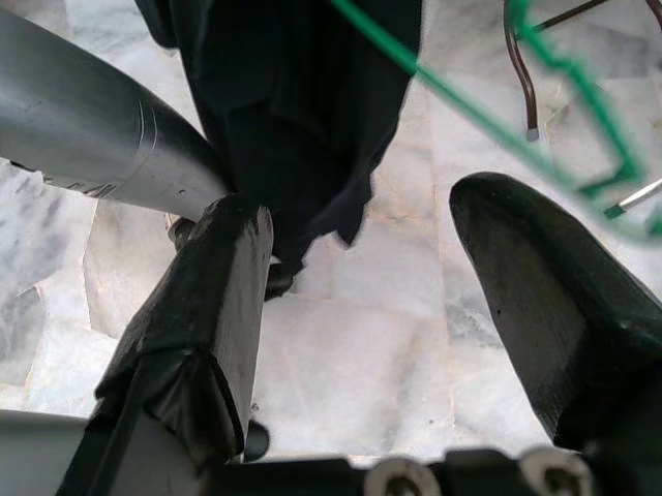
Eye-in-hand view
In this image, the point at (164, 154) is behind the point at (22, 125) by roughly 8.2 centimeters.
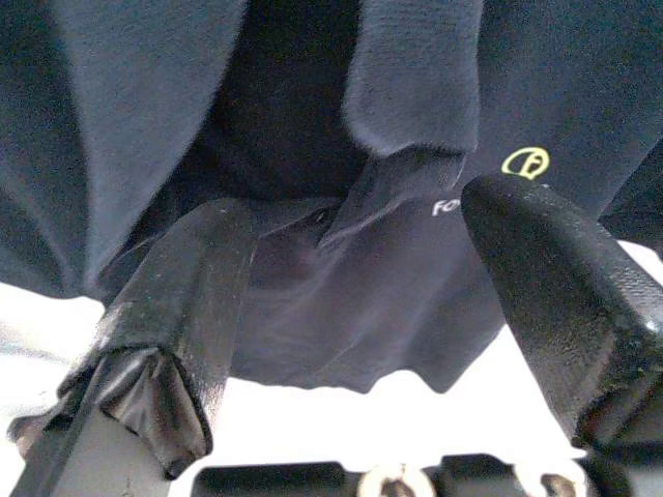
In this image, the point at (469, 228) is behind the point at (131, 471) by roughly 4.0 centimeters.
